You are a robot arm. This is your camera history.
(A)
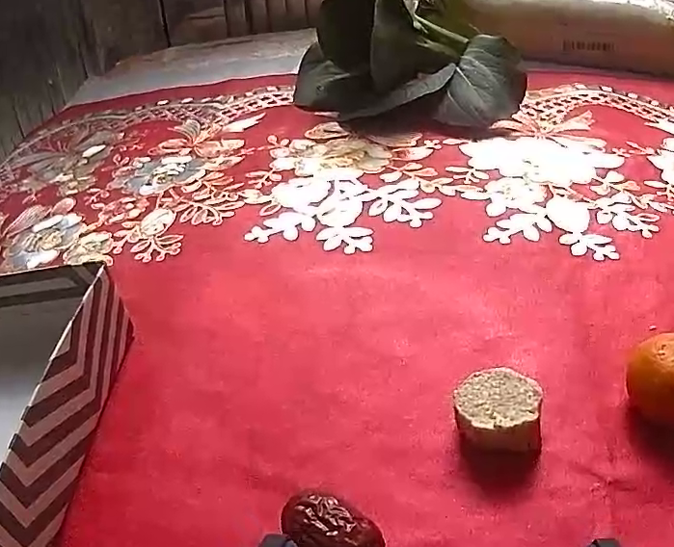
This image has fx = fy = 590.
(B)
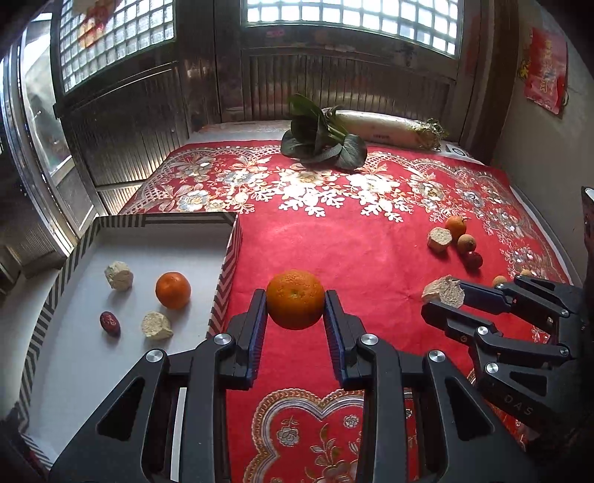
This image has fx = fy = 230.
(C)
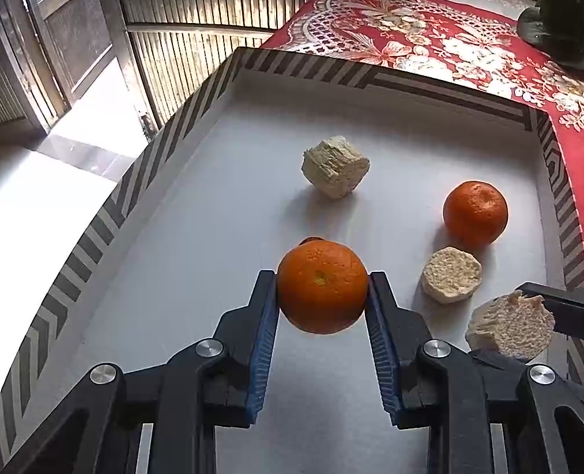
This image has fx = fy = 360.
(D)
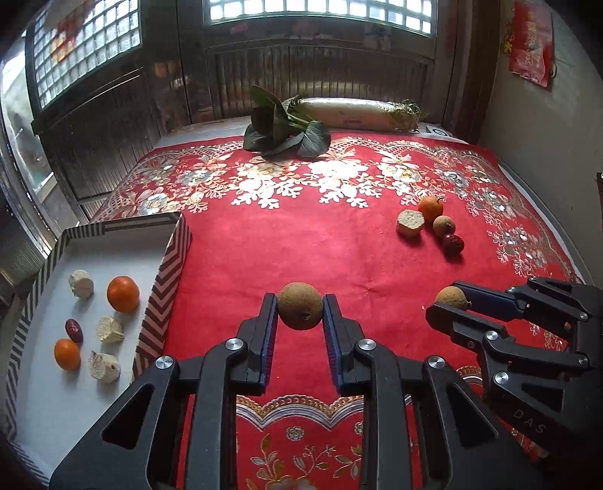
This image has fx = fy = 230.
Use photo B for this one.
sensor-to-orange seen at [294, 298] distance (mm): 105
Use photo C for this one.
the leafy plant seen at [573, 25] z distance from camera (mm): 254
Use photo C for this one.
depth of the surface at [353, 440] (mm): 125
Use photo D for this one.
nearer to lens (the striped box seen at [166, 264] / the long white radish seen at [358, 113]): striped box
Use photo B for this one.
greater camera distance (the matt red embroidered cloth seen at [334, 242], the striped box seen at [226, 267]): matt red embroidered cloth
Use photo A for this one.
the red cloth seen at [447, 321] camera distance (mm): 216
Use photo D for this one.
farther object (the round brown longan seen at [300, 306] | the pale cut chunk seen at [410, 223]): pale cut chunk
